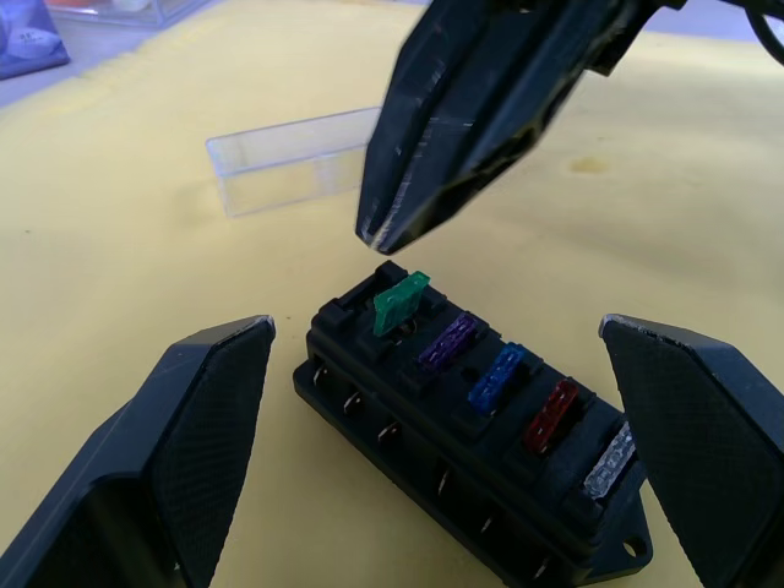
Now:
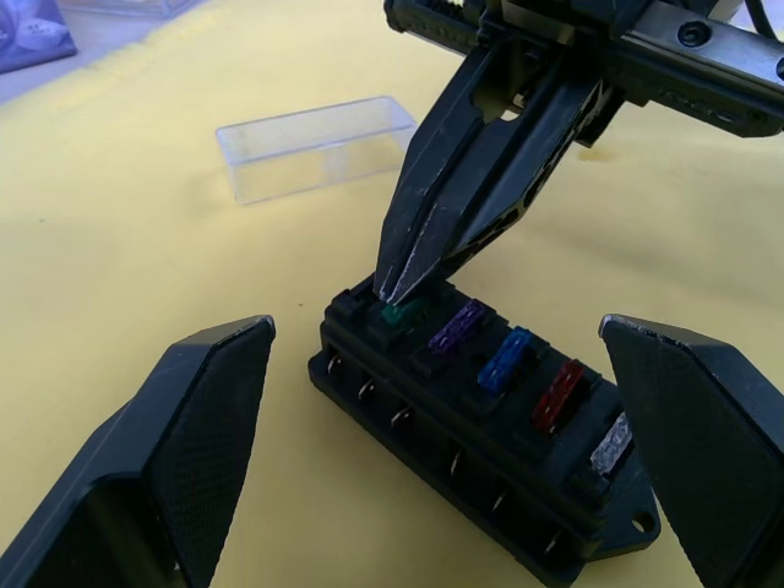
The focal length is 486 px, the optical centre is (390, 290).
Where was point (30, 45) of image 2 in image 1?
[22, 54]
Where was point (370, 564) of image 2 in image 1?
[355, 585]
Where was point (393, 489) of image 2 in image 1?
[380, 507]
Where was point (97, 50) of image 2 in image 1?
[90, 60]
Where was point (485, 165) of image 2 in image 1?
moved
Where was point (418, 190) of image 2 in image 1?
moved
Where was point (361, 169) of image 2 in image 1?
[352, 180]
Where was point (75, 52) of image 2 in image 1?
[67, 61]
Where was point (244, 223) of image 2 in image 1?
[233, 235]
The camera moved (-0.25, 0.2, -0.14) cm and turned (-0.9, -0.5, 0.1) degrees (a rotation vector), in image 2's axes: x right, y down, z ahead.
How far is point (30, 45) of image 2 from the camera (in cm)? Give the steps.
Match in image 1: (22, 54)
Lens distortion: small
Corrected for the turn = (22, 54) rotated by (0.9, 0.5, -0.1) degrees = (25, 47)
Shift in x = 25 − 30 = -5 px, too small to triangulate
Depth by eye ≈ 35.0 cm
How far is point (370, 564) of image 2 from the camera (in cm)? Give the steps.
Match in image 1: (355, 585)
Lens distortion: small
Corrected for the turn = (355, 585) rotated by (0.9, 0.5, -0.1) degrees = (360, 575)
Shift in y = 575 − 564 = 11 px
Pixels from centre = 575 − 290 = 285 px
Depth = (focal length × move down − pixels from centre × move ahead) / shift = (486 × 0.2 − 285 × (-0.14)) / 11 = (97.2 − (-39.9)) / 11 = 137.1 / 11 = 12.5 cm
